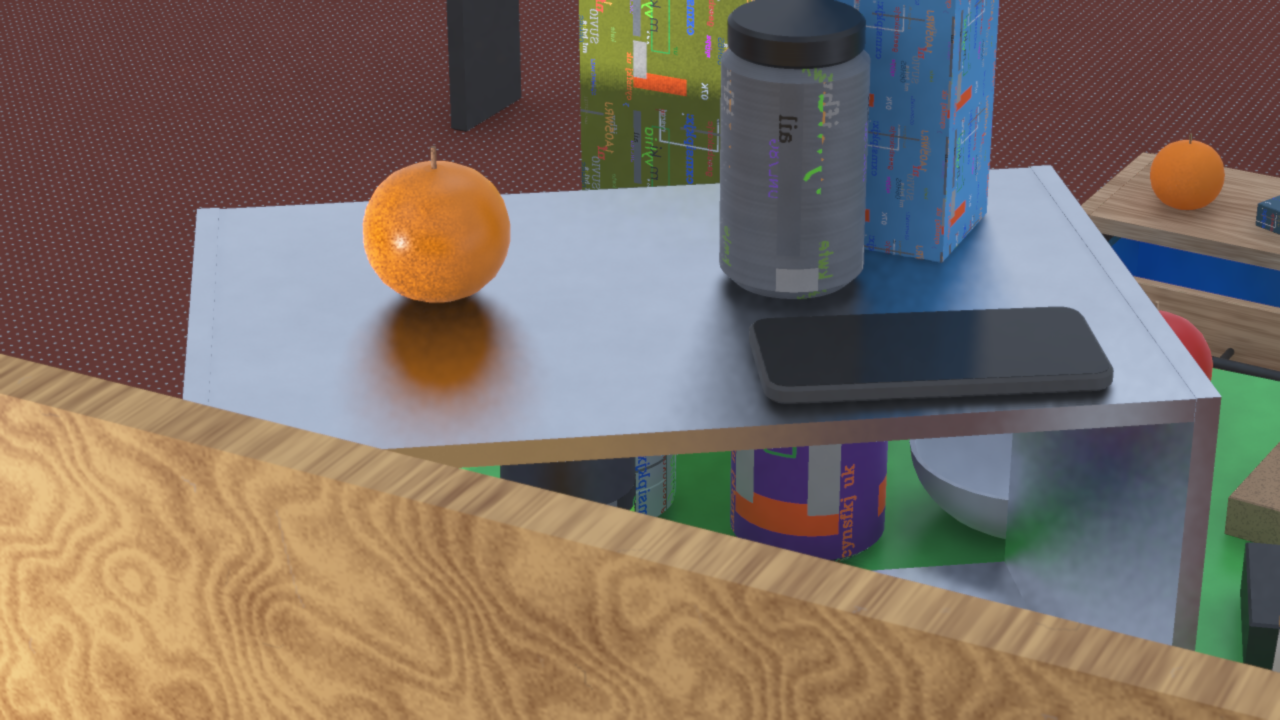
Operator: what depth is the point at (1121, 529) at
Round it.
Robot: That's 1.20 meters.
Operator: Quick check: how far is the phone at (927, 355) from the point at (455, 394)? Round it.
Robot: Best guess: 0.20 meters.
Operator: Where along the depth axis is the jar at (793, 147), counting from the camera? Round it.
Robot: Its depth is about 1.14 meters.
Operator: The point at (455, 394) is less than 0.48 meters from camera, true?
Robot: no
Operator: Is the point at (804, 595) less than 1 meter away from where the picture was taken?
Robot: yes
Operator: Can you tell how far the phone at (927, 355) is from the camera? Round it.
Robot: About 1.10 meters.
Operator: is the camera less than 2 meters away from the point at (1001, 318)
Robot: yes
